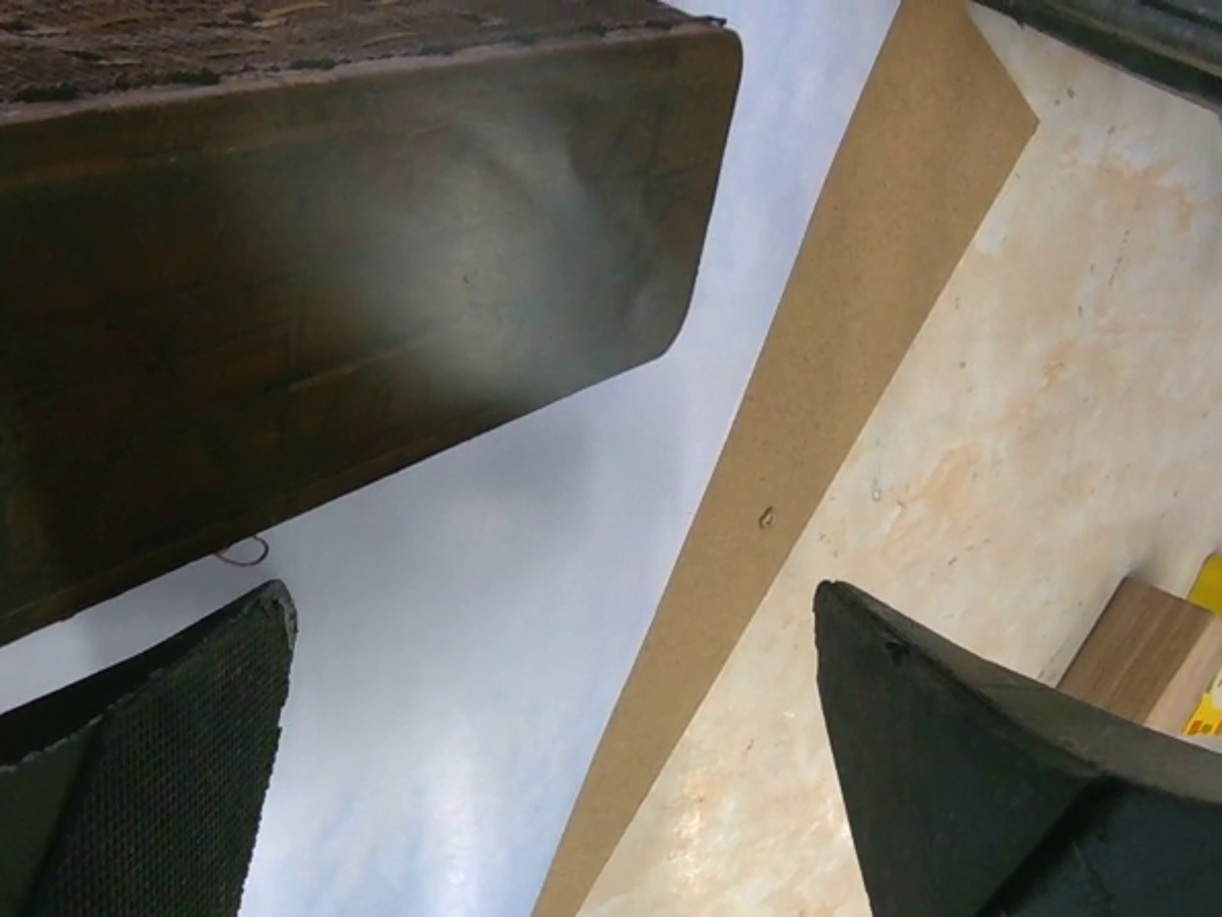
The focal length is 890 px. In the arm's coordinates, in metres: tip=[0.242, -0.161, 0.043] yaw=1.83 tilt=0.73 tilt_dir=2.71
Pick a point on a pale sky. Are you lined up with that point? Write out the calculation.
Pale sky: pixel (473, 617)
Where the gripper would land if lowered straight down: (483, 549)
Error right in the picture ≈ -0.002 m
Error up in the picture ≈ -0.014 m
Picture right, in the arm's axes = (cos(yaw), sin(yaw)) = (cos(1.83), sin(1.83)) = (-0.256, 0.967)
Picture up, in the arm's axes = (-sin(yaw), cos(yaw)) = (-0.967, -0.256)
Move = error right × picture right + error up × picture up = -0.002 × (-0.256, 0.967) + (-0.014) × (-0.967, -0.256) = (0.014, 0.002) m
New position = tip + move = (0.242, -0.161) + (0.014, 0.002) = (0.256, -0.159) m
Distance to move = √(0.014² + 0.002²) = 0.014 m
Lined up (within 0.02 m)? 0.014 < 0.02, so yes
